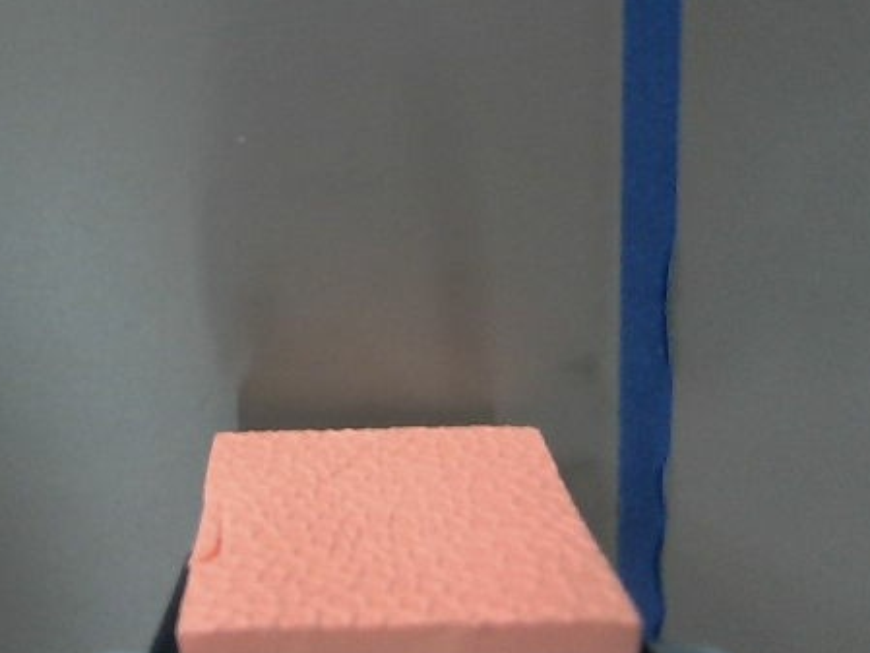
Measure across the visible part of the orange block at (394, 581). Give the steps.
Physical size: about 5.7 cm
Edges: (188, 581), (617, 581)
Size in the image = 617 - 188 = 429 px
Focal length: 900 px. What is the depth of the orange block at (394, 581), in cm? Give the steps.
Distance from the camera = focal length * physical size / size in the image = 900 * 5.7 / 429 = 12.0 cm
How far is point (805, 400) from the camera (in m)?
0.169
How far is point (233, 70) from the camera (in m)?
0.160
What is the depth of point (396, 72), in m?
0.159
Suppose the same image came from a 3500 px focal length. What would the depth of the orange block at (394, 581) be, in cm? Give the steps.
Distance from the camera = focal length * physical size / size in the image = 3500 * 5.7 / 429 = 46.5 cm
